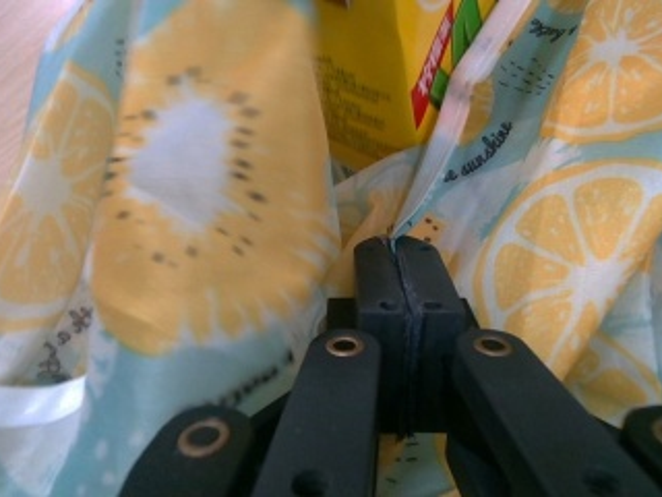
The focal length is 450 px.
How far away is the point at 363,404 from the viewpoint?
59 millimetres

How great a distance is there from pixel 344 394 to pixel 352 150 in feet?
0.342

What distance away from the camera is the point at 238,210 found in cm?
7.8

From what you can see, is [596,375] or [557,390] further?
[596,375]

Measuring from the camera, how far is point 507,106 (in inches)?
5.81

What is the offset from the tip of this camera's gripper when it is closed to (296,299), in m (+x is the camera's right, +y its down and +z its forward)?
(-0.020, 0.002, -0.031)

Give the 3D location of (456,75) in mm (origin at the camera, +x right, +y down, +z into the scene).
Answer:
(41, -56, 145)

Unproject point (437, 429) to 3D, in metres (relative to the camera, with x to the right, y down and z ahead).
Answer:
(0.020, 0.034, 0.082)

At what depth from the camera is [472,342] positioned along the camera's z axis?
2.84 inches

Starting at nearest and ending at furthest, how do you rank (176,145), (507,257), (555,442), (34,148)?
(555,442), (176,145), (507,257), (34,148)

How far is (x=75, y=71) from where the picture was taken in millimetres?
151

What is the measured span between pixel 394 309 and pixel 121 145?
0.183 feet

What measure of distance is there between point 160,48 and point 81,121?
0.095m

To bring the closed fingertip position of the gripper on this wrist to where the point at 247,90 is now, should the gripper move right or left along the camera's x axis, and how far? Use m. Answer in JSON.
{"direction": "left", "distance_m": 0.028}

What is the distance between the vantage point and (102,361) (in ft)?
0.243

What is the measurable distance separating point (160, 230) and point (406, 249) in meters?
0.056

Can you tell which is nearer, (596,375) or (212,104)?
(212,104)

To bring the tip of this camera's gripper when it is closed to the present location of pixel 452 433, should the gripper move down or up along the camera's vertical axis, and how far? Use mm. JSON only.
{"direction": "down", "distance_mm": 25}

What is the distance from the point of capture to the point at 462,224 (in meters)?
0.139

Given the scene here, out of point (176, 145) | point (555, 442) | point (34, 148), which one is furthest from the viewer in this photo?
point (34, 148)

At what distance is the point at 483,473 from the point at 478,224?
83mm

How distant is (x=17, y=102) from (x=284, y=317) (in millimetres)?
286

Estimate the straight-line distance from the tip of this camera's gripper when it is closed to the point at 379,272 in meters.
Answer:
0.019

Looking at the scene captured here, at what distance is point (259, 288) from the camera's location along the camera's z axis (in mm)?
78

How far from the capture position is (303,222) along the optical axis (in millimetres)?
84

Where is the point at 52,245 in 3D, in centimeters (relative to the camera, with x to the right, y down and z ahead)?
(-9.7, -0.1, 15.8)

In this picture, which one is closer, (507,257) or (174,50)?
(174,50)
